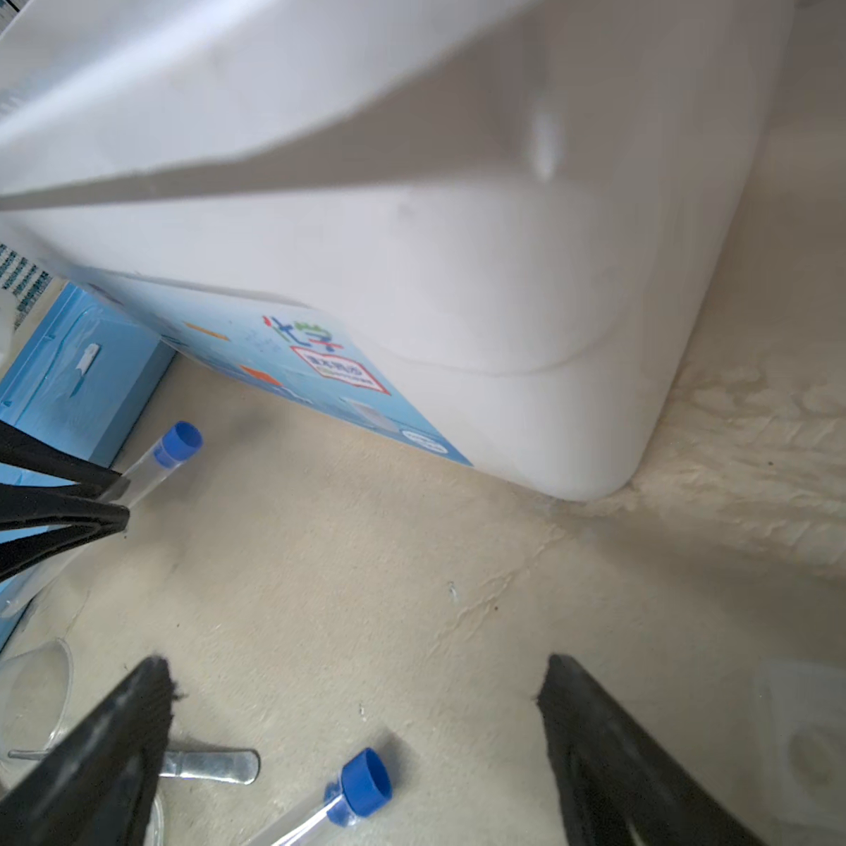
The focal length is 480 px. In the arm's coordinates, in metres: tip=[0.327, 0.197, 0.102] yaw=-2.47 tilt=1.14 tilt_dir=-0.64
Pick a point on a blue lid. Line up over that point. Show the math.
Blue lid: at (366, 785)
Where the gripper would land: (484, 719)
Error right in the picture ~ -0.039 m
Error up in the picture ~ -0.017 m
Picture right, in the arm's axes = (cos(yaw), sin(yaw)) = (cos(-2.47), sin(-2.47)) = (-0.783, -0.622)
Picture up, in the arm's axes = (-sin(yaw), cos(yaw)) = (0.622, -0.783)
Move = error right * picture right + error up * picture up = -0.039 * (-0.783, -0.622) + (-0.017) * (0.622, -0.783) = (0.020, 0.038) m
Target = tip + move = (0.327, 0.197) + (0.020, 0.038) = (0.347, 0.235) m
Length of the move = sqrt(0.020**2 + 0.038**2) = 0.043 m
Lined up before the move (within 0.02 m)? 0.043 >= 0.02, so no
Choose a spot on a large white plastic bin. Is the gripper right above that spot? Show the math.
Large white plastic bin: at (451, 183)
Where the gripper would land: (484, 719)
Error right in the picture ~ 0.047 m, ignoring height (the point only appears left of the landing spot because of the viewpoint)
Error up in the picture ~ 0.034 m
Picture right, in the arm's axes = (cos(yaw), sin(yaw)) = (cos(-2.47), sin(-2.47)) = (-0.783, -0.622)
Picture up, in the arm's axes = (-sin(yaw), cos(yaw)) = (0.622, -0.783)
Move = error right * picture right + error up * picture up = 0.047 * (-0.783, -0.622) + 0.034 * (0.622, -0.783) = (-0.016, -0.056) m
Target = tip + move = (0.327, 0.197) + (-0.016, -0.056) = (0.311, 0.141) m
Length of the move = sqrt((-0.016)**2 + (-0.056)**2) = 0.058 m
Lined up (within 0.02 m)? 0.058 >= 0.02, so no
